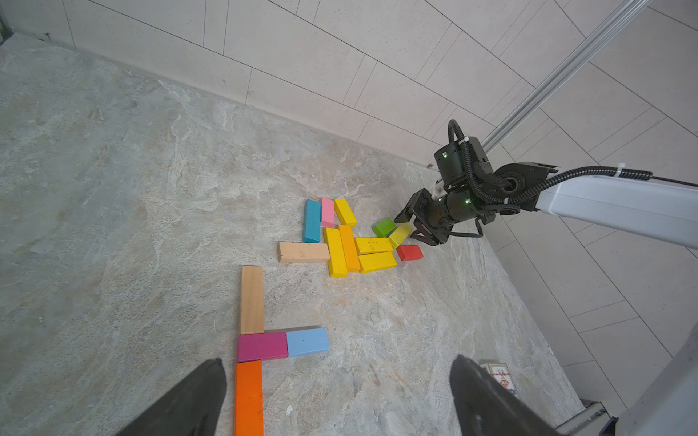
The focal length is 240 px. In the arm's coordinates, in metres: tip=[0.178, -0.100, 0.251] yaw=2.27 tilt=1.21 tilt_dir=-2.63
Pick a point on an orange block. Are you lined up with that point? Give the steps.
Orange block: at (249, 396)
Going straight down, the gripper lands at: (238, 416)
Error right in the image ≈ 0.007 m
Error up in the image ≈ 0.016 m
Image right, in the arm's axes = (cos(yaw), sin(yaw)) = (cos(2.27), sin(2.27)) = (-0.644, 0.765)
Image up, in the arm's axes = (-sin(yaw), cos(yaw)) = (-0.765, -0.644)
Move = error right × image right + error up × image up = 0.007 × (-0.644, 0.765) + 0.016 × (-0.765, -0.644) = (-0.017, -0.005) m
New position = tip + move = (0.178, -0.100) + (-0.017, -0.005) = (0.161, -0.105) m
Length of the move = √((-0.017)² + (-0.005)²) = 0.018 m
Lined up (within 0.02 m)? 0.018 < 0.02, so yes
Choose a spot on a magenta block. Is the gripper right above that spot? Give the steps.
Magenta block: at (263, 346)
Going straight down, the gripper lands at: (238, 416)
Error right in the image ≈ 0.011 m
Error up in the image ≈ 0.065 m
Image right, in the arm's axes = (cos(yaw), sin(yaw)) = (cos(2.27), sin(2.27)) = (-0.644, 0.765)
Image up, in the arm's axes = (-sin(yaw), cos(yaw)) = (-0.765, -0.644)
Move = error right × image right + error up × image up = 0.011 × (-0.644, 0.765) + 0.065 × (-0.765, -0.644) = (-0.057, -0.033) m
New position = tip + move = (0.178, -0.100) + (-0.057, -0.033) = (0.121, -0.133) m
Length of the move = √((-0.057)² + (-0.033)²) = 0.066 m
Lined up (within 0.02 m)? 0.066 ≥ 0.02, so no
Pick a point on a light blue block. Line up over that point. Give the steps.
Light blue block: at (307, 341)
Going straight down, the gripper lands at: (238, 416)
Error right in the image ≈ 0.067 m
Error up in the image ≈ 0.077 m
Image right, in the arm's axes = (cos(yaw), sin(yaw)) = (cos(2.27), sin(2.27)) = (-0.644, 0.765)
Image up, in the arm's axes = (-sin(yaw), cos(yaw)) = (-0.765, -0.644)
Move = error right × image right + error up × image up = 0.067 × (-0.644, 0.765) + 0.077 × (-0.765, -0.644) = (-0.102, 0.002) m
New position = tip + move = (0.178, -0.100) + (-0.102, 0.002) = (0.076, -0.098) m
Length of the move = √((-0.102)² + 0.002²) = 0.102 m
Already lined up (within 0.02 m)? 0.102 ≥ 0.02, so no
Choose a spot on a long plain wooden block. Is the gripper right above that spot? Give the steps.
Long plain wooden block: at (252, 300)
Going straight down, the gripper lands at: (238, 416)
Error right in the image ≈ -0.012 m, after correcting for the viewing angle (in raw pixels, the point is right of the landing spot)
Error up in the image ≈ 0.115 m
Image right, in the arm's axes = (cos(yaw), sin(yaw)) = (cos(2.27), sin(2.27)) = (-0.644, 0.765)
Image up, in the arm's axes = (-sin(yaw), cos(yaw)) = (-0.765, -0.644)
Move = error right × image right + error up × image up = -0.012 × (-0.644, 0.765) + 0.115 × (-0.765, -0.644) = (-0.080, -0.083) m
New position = tip + move = (0.178, -0.100) + (-0.080, -0.083) = (0.098, -0.183) m
Length of the move = √((-0.080)² + (-0.083)²) = 0.115 m
Lined up (within 0.02 m)? 0.115 ≥ 0.02, so no
